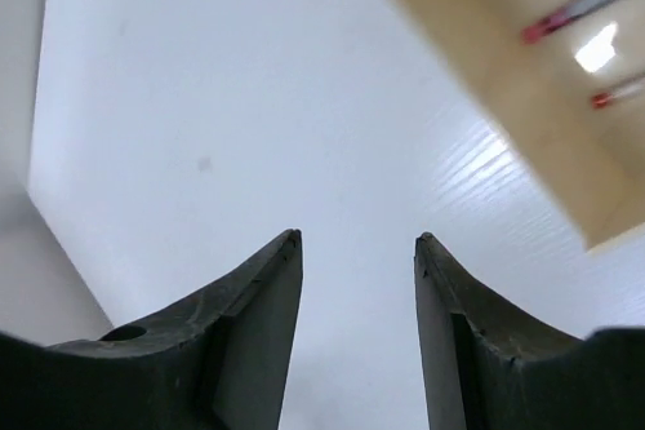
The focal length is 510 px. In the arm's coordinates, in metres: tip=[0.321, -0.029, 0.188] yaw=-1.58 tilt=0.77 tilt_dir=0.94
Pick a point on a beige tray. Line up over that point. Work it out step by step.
Beige tray: at (625, 164)
Spot straight below the gripper: (527, 130)
Error right in the image ≈ 0.034 m
Error up in the image ≈ -0.027 m
Image right, in the arm's axes = (cos(yaw), sin(yaw)) = (cos(-1.58), sin(-1.58)) = (-0.009, -1.000)
Image up, in the arm's axes = (-sin(yaw), cos(yaw)) = (1.000, -0.009)
Move = error right * image right + error up * image up = 0.034 * (-0.009, -1.000) + (-0.027) * (1.000, -0.009) = (-0.027, -0.034) m
Target = tip + move = (0.321, -0.029) + (-0.027, -0.034) = (0.294, -0.063) m
Distance to move = sqrt((-0.027)^2 + (-0.034)^2) = 0.043 m
Lined up already (within 0.02 m)? 0.043 >= 0.02, so no
